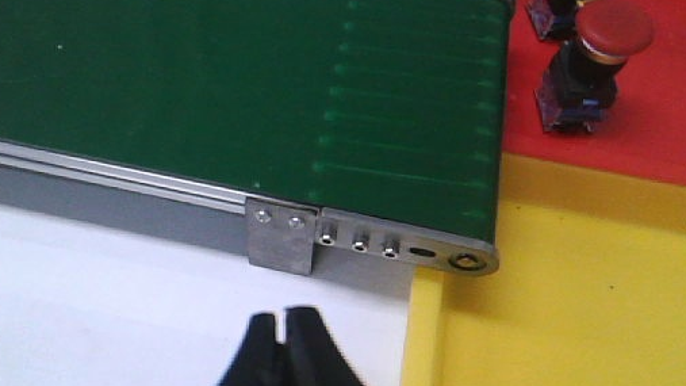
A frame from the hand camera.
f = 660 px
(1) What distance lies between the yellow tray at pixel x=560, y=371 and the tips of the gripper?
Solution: It's 0.256 meters.
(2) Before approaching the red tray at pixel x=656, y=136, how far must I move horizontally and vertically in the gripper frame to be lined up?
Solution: To center the red tray at pixel x=656, y=136 on the tool axis, the gripper moves 0.220 meters to the right and 0.044 meters down.
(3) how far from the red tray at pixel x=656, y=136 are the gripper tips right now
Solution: The gap is 0.364 meters.
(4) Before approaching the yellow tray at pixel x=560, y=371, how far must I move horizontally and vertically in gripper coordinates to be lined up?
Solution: It's 0.133 meters to the right and 0.130 meters down.
